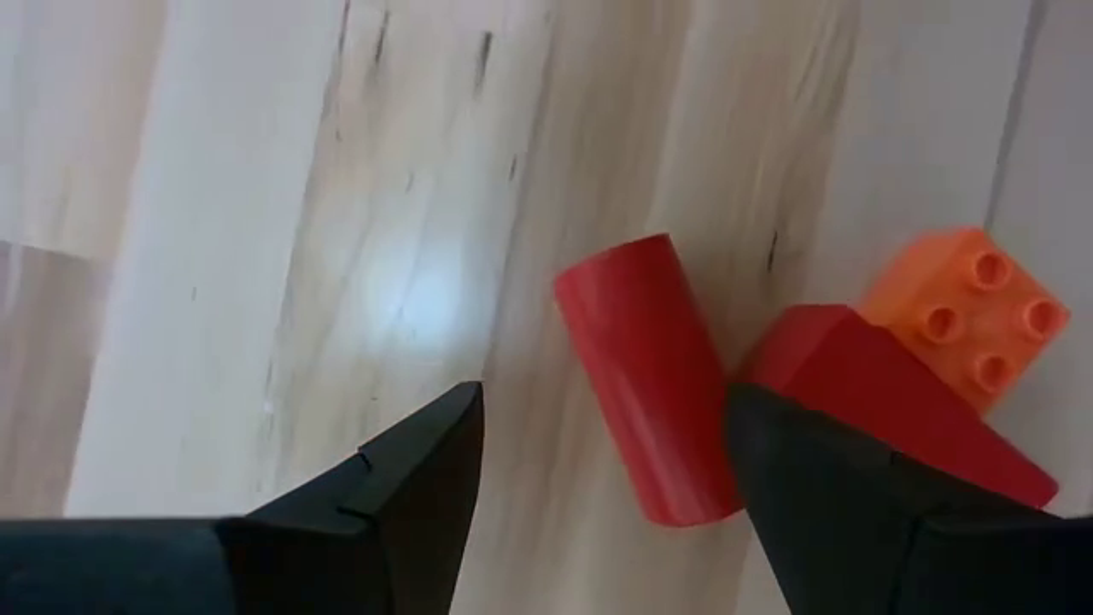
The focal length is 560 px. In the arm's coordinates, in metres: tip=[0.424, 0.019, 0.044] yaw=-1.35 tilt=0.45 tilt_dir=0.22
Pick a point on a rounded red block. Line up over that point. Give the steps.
Rounded red block: at (649, 402)
Going straight down, the gripper lands at: (596, 404)
Gap right in the image ≈ 0.011 m
Gap up in the image ≈ 0.001 m
Image right, in the arm's axes = (cos(yaw), sin(yaw)) = (cos(-1.35), sin(-1.35)) = (0.219, -0.976)
Image up, in the arm's axes = (-sin(yaw), cos(yaw)) = (0.976, 0.219)
Move = gap right × image right + gap up × image up = 0.011 × (0.219, -0.976) + 0.001 × (0.976, 0.219) = (0.003, -0.011) m
Goal = tip + move = (0.424, 0.019) + (0.003, -0.011) = (0.427, 0.008) m
Distance to move = √(0.003² + (-0.011)²) = 0.011 m
Lined up before moving (within 0.02 m)? 0.011 < 0.02, so yes
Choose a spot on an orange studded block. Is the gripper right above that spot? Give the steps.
Orange studded block: at (965, 316)
Going straight down, the gripper lands at: (596, 404)
Gap right in the image ≈ 0.085 m
Gap up in the image ≈ 0.019 m
Image right, in the arm's axes = (cos(yaw), sin(yaw)) = (cos(-1.35), sin(-1.35)) = (0.219, -0.976)
Image up, in the arm's axes = (-sin(yaw), cos(yaw)) = (0.976, 0.219)
Move = gap right × image right + gap up × image up = 0.085 × (0.219, -0.976) + 0.019 × (0.976, 0.219) = (0.037, -0.079) m
Goal = tip + move = (0.424, 0.019) + (0.037, -0.079) = (0.461, -0.060) m
Distance to move = √(0.037² + (-0.079)²) = 0.087 m
Lined up (within 0.02 m)? 0.087 ≥ 0.02, so no
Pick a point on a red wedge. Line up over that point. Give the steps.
Red wedge: at (888, 419)
Going straight down, the gripper lands at: (596, 404)
Gap right in the image ≈ 0.062 m
Gap up in the image ≈ -0.004 m
Image right, in the arm's axes = (cos(yaw), sin(yaw)) = (cos(-1.35), sin(-1.35)) = (0.219, -0.976)
Image up, in the arm's axes = (-sin(yaw), cos(yaw)) = (0.976, 0.219)
Move = gap right × image right + gap up × image up = 0.062 × (0.219, -0.976) + (-0.004) × (0.976, 0.219) = (0.010, -0.061) m
Goal = tip + move = (0.424, 0.019) + (0.010, -0.061) = (0.434, -0.042) m
Distance to move = √(0.010² + (-0.061)²) = 0.062 m
Lined up before moving (within 0.02 m)? 0.062 ≥ 0.02, so no
